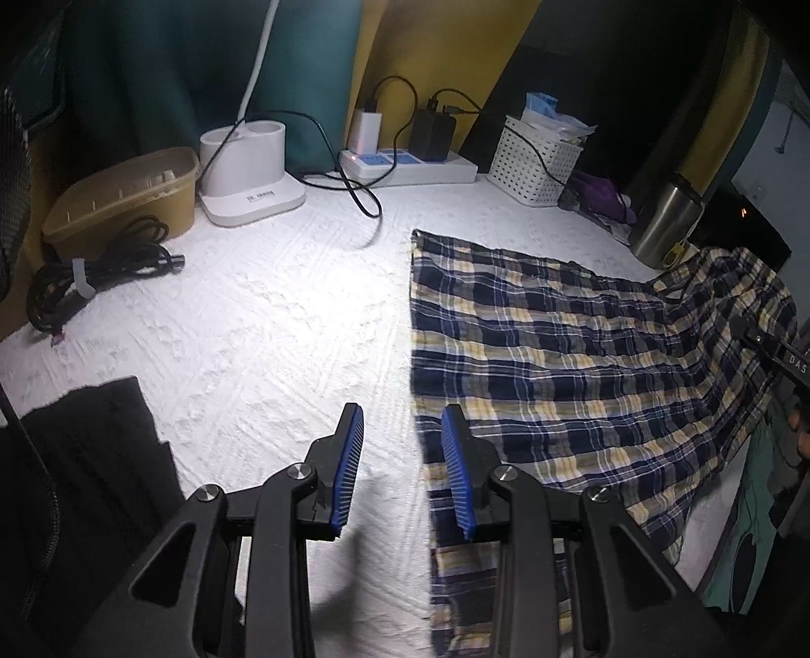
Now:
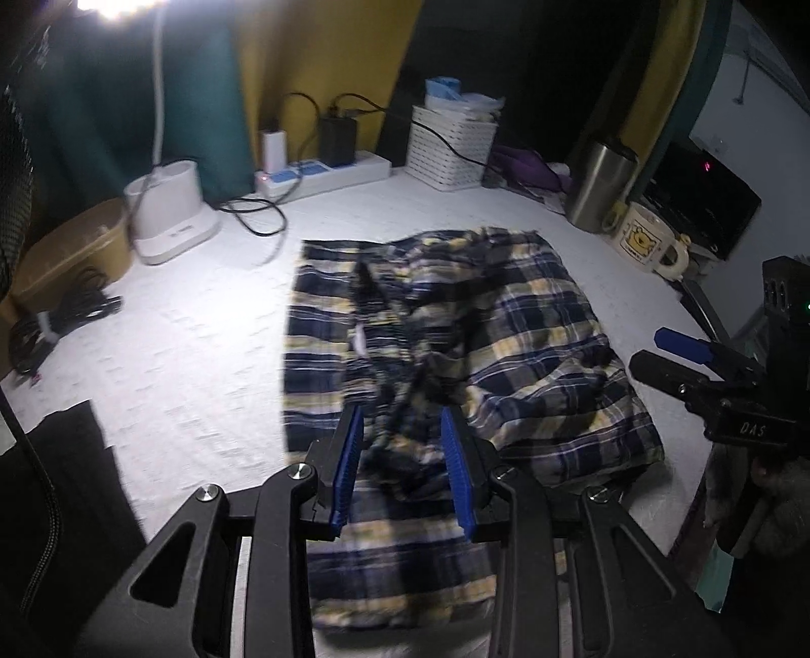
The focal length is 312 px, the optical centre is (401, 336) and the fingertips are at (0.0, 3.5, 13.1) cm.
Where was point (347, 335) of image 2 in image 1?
[475, 338]
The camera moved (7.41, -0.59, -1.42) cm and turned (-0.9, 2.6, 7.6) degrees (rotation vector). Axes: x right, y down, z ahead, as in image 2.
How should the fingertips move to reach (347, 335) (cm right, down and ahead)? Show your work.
In image 1: (475, 338)
Lens distortion: small
With the camera's turn undone = (475, 338) rotated by (0.9, -2.6, -7.6) degrees = (460, 324)
Shift in x = 460 − 347 = 113 px
Pixels from centre = 460 − 401 = 59 px
Depth = (focal length × move right − pixels from centre × move ahead) / shift = (312 × 7.41 − 59 × (-1.42)) / 113 = (2311.92 − (-83.78)) / 113 = 2395.7 / 113 = 21.2 cm
Right of the camera = (x − centre x) × depth / focal length = (347 − 401) × 21.2 / 312 = -3.7 cm
Down from the camera = (y − centre y) × depth / focal length = (335 − 336) × 21.2 / 312 = -0.1 cm
Offset = (right, down, depth) − fingertips = (-3.7, -0.1, 21.2) − (0.0, 3.5, 13.1) = (-3.7, -3.6, 8.1) cm
If I closed now, would that point be between the fingertips? no
